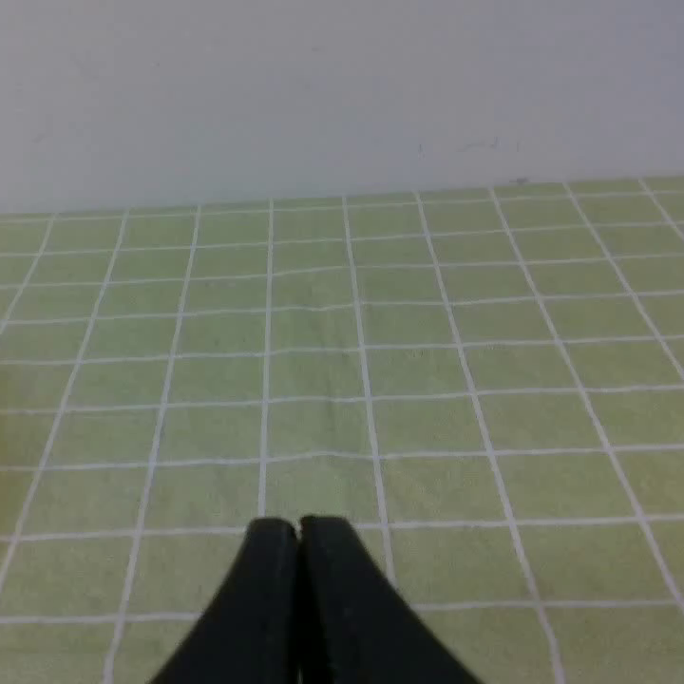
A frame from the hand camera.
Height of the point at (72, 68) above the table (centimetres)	9
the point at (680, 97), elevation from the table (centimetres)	5
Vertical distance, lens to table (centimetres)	24
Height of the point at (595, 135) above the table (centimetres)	3
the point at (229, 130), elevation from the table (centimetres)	5
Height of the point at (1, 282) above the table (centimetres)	0
